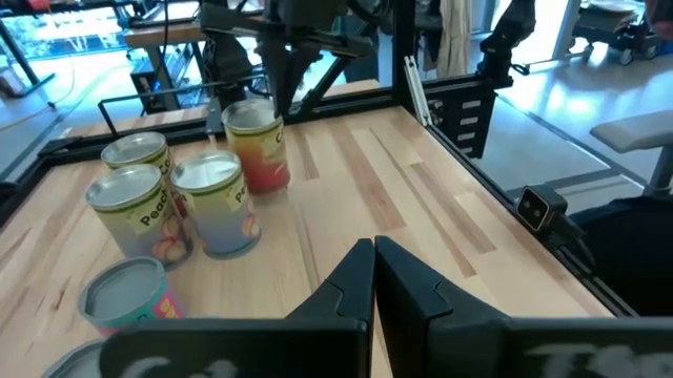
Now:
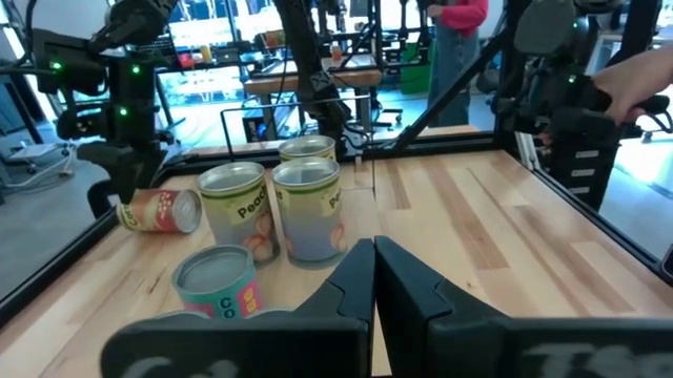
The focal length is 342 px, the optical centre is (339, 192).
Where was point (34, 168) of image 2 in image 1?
out of view
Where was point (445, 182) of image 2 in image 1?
[350, 145]
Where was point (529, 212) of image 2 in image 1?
[422, 169]
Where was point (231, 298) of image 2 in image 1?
[148, 314]
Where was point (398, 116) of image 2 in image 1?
hidden
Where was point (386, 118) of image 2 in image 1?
hidden
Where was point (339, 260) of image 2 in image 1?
[253, 247]
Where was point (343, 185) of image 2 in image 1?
hidden
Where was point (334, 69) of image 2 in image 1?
[232, 14]
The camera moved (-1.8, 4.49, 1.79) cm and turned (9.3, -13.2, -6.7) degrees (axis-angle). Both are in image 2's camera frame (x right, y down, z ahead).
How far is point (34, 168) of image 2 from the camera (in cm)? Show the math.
In image 1: out of view, so can't triangulate
Depth ~ 299.1 cm
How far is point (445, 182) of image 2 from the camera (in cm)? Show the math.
In image 1: (350, 145)
Lens distortion: small
Without the rotation = (350, 145) rotated by (-9.3, 13.2, 6.7) degrees = (433, 207)
Disparity in y = 207 - 182 = 25 px
Pixels from centre = 207 - 192 = 15 px
Depth = (focal length * move down - pixels from centre * move ahead) / disparity = (342 * 4.49 - 15 * 1.79) / 25 = (1535.58 - 26.85) / 25 = 1508.73 / 25 = 60.3 cm
